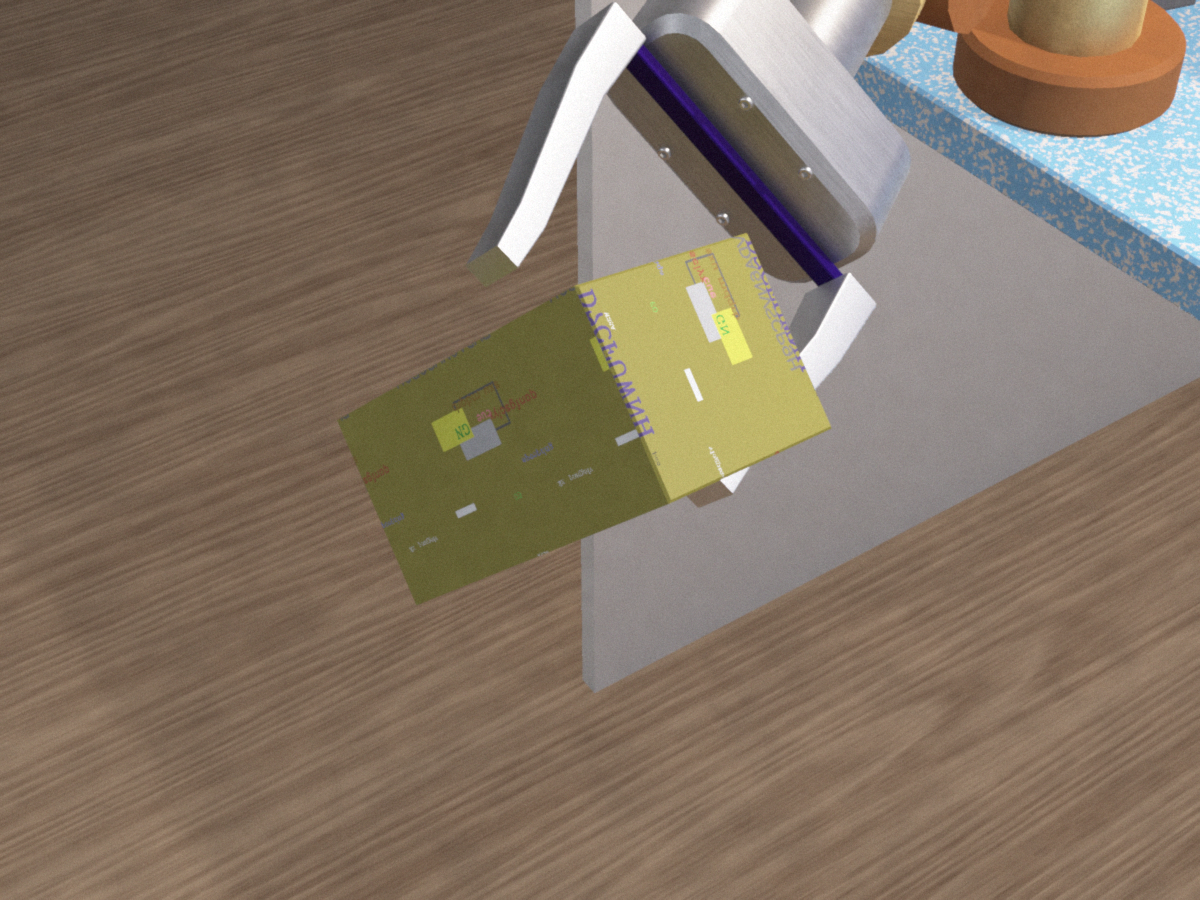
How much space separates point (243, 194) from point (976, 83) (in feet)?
4.921

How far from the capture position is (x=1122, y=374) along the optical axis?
1870 millimetres

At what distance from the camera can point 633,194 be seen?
50.85 inches

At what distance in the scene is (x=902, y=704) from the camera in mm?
1618

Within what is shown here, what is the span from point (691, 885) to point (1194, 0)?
32.25 inches

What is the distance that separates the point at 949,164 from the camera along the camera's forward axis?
4.892 feet

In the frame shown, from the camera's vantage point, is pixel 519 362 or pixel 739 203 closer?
pixel 519 362

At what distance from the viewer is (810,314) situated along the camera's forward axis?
0.648m

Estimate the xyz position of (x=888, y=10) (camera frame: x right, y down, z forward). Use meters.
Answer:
(0.117, -0.179, 0.714)

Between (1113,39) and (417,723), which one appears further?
(417,723)

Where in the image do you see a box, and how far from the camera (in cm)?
(583, 416), 49.5 cm

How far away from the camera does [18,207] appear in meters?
2.235

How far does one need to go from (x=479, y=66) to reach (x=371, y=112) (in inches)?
7.48

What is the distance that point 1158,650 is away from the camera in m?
1.668

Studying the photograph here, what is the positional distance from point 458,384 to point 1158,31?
1.802ft

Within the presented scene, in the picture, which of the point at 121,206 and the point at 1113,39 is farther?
the point at 121,206

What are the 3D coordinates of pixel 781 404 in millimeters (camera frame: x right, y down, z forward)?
(54, -14, 525)

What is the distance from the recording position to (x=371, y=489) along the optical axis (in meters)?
0.569
